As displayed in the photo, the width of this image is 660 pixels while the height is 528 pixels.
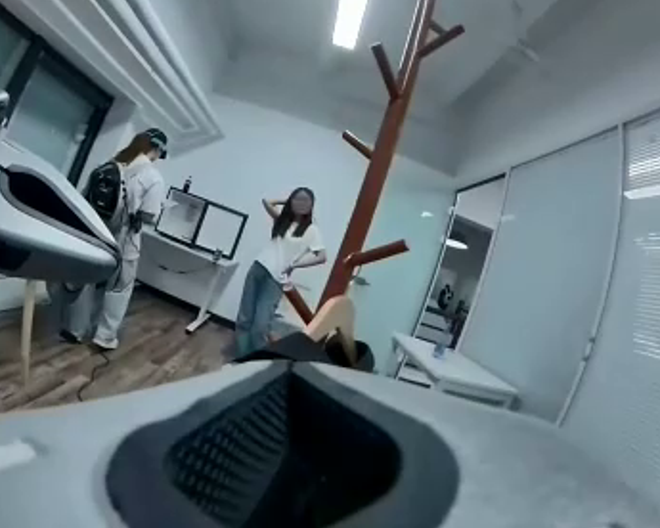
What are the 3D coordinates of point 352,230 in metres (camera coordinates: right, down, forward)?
(0.035, -0.050, 0.437)

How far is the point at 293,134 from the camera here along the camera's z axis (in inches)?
116.86

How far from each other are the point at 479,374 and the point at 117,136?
3.292 m

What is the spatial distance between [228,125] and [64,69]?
182.3cm

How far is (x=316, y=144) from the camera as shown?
3004 mm

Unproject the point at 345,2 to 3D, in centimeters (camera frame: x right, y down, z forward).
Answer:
(17.1, -177.3, 153.6)

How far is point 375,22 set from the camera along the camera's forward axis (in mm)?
2128

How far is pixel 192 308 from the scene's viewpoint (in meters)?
2.860

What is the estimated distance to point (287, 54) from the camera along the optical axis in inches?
111.90

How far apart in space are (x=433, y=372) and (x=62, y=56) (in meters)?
3.137

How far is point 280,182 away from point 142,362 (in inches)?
84.94

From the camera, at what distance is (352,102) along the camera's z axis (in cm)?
301.2

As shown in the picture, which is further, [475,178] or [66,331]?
[475,178]

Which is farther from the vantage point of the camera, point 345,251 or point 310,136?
point 310,136

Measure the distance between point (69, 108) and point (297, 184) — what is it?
227.1 centimetres

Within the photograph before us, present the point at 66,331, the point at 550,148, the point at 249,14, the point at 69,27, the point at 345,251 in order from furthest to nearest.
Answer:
the point at 249,14 > the point at 550,148 > the point at 66,331 > the point at 69,27 > the point at 345,251

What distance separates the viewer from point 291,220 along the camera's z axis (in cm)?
214.1

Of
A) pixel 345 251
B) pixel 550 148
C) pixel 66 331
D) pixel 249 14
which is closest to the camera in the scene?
pixel 345 251

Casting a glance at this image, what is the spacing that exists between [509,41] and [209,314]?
12.780 feet

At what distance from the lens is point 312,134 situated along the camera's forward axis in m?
2.992

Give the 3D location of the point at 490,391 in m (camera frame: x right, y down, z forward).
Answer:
(0.944, 0.752, 1.595)

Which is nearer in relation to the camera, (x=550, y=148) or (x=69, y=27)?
(x=69, y=27)

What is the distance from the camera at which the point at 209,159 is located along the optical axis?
287.8 centimetres
